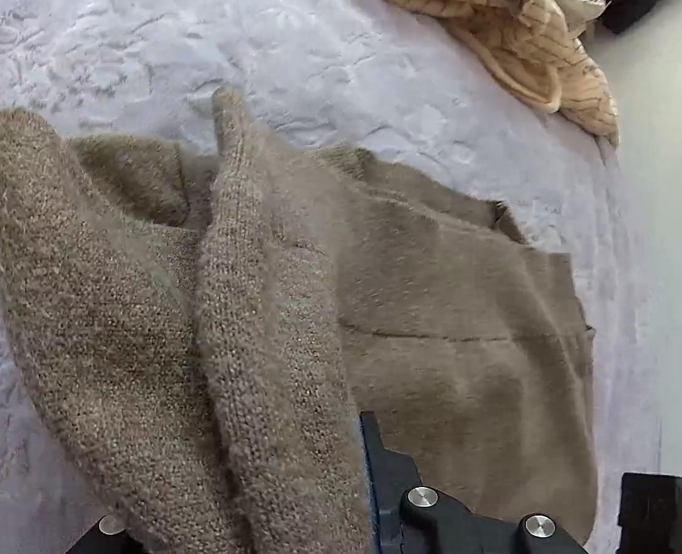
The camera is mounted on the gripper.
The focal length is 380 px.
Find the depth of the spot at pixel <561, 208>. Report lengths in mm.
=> 386mm
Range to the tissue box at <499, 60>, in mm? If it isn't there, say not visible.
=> not visible
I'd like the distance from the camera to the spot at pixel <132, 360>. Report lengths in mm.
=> 69mm
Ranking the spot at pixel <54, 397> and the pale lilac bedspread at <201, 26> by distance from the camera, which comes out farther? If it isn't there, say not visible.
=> the pale lilac bedspread at <201, 26>
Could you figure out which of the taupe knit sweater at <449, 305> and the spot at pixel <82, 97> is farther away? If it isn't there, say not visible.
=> the taupe knit sweater at <449, 305>
